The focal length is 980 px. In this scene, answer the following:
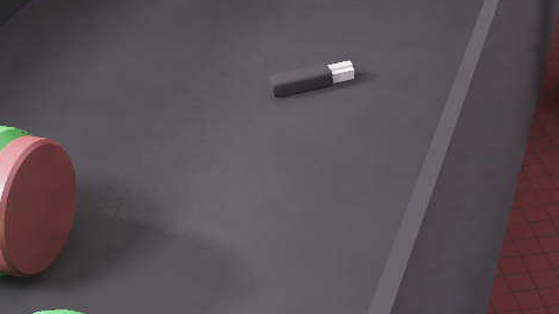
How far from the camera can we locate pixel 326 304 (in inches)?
18.35

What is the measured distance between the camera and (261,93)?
0.628 metres

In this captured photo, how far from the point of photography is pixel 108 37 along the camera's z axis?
70.8cm

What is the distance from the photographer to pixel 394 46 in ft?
2.183

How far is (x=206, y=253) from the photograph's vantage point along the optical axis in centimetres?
50.2

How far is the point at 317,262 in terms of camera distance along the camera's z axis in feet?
1.609
